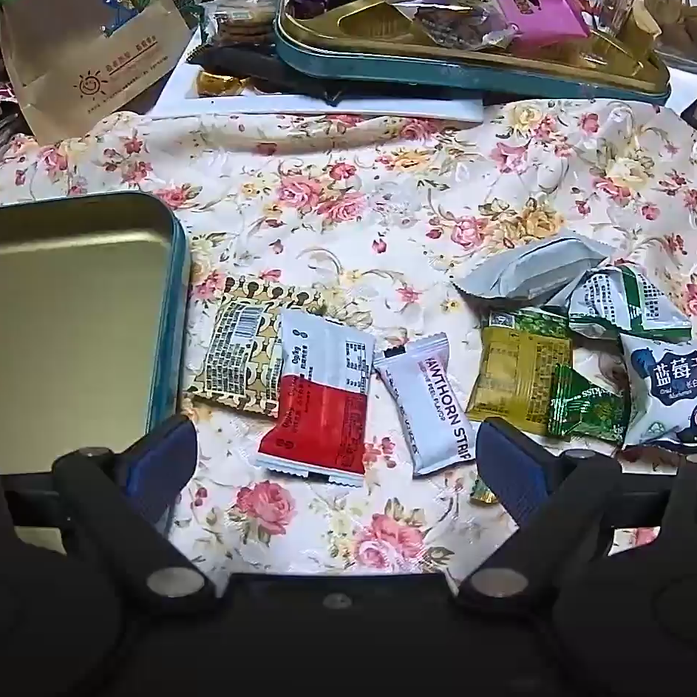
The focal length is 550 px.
Query: To move the yellow packet near x=520, y=375 to the centre of the picture, should it be slid left or right?
Result: left
Query: Reading the image from right to left, which do you come to first, the gold patterned packet near x=236, y=349 or the blueberry packet near x=672, y=389?
Result: the blueberry packet
Query: Which way would a fan aimed from the yellow packet near x=520, y=375 at the gold patterned packet near x=236, y=349 push the air, left or right as seen by the camera?
Result: left
Query: From the camera's view, which of left or right makes the statement 'the white hawthorn strip lies to the ___ of the green candy near x=587, y=408' untrue?
Result: right
